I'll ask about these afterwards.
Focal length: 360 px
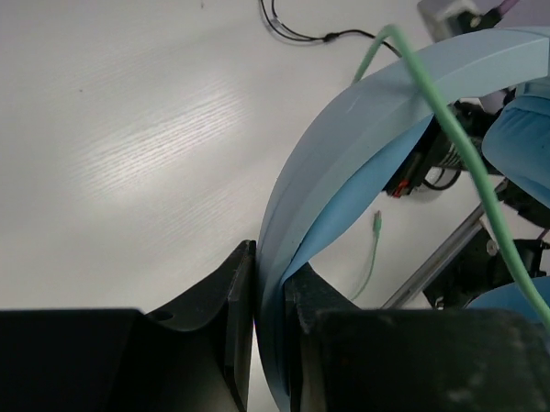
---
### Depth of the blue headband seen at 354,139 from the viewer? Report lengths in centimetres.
approximately 9.0 cm

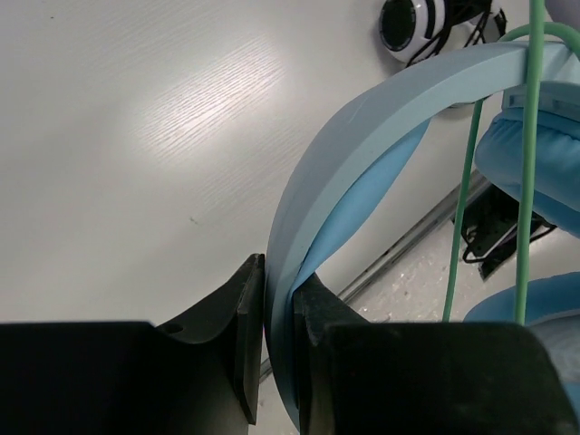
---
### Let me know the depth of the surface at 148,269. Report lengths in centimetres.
approximately 40.0 cm

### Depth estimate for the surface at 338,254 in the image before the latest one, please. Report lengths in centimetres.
approximately 52.2 cm

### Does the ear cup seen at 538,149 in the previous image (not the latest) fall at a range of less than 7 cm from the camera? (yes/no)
no

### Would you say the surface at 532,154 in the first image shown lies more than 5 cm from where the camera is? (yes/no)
yes

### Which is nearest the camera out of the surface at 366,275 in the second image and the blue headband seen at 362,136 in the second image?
the blue headband seen at 362,136 in the second image

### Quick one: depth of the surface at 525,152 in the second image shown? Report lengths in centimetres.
approximately 11.8 cm

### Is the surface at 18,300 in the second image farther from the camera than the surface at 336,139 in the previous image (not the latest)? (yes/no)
yes

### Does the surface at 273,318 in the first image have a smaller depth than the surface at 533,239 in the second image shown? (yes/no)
yes

